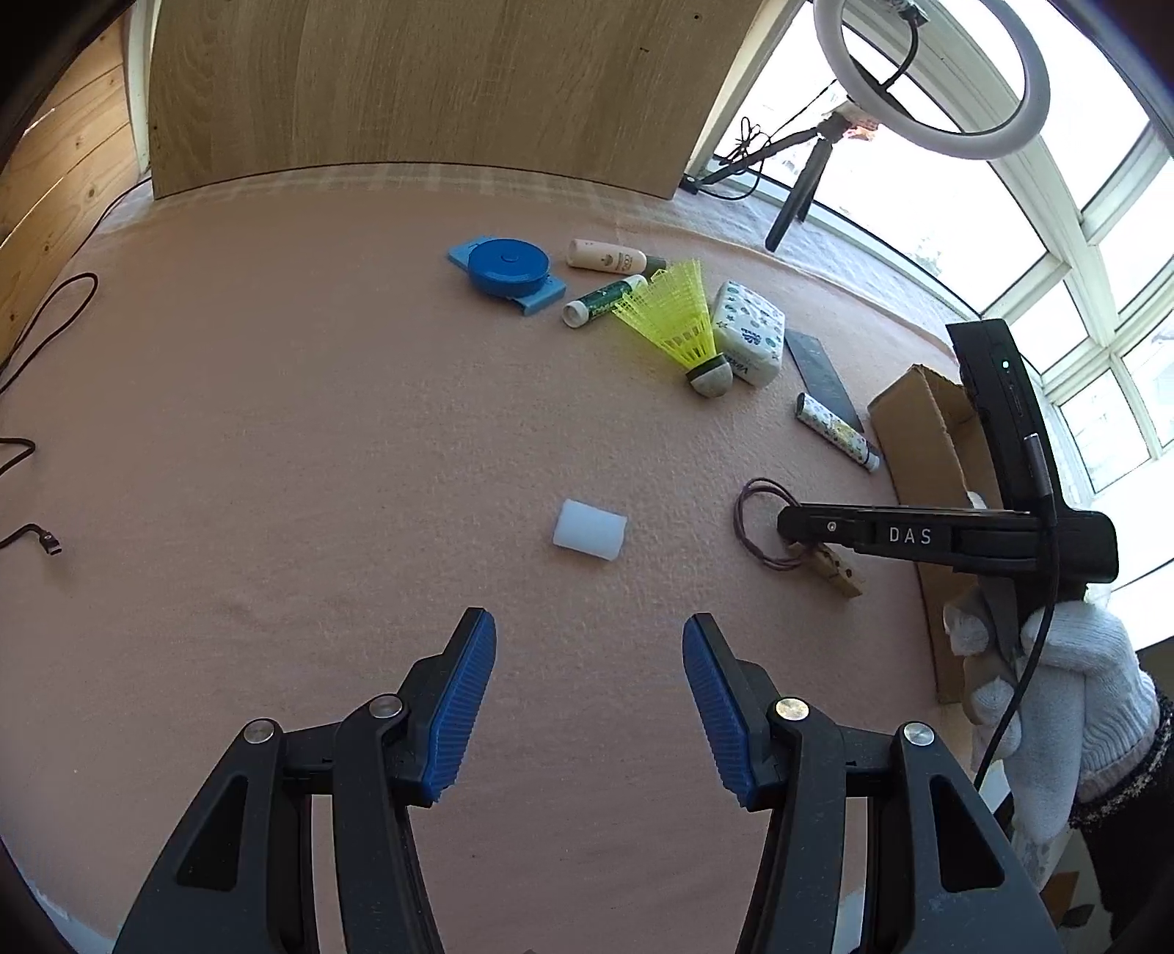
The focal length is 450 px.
- Can you work out the 3D position of the clothespin relative to the camera? Please use x right, y down, z forward and give the numbers in m.
= [0.141, 0.039, 0.232]
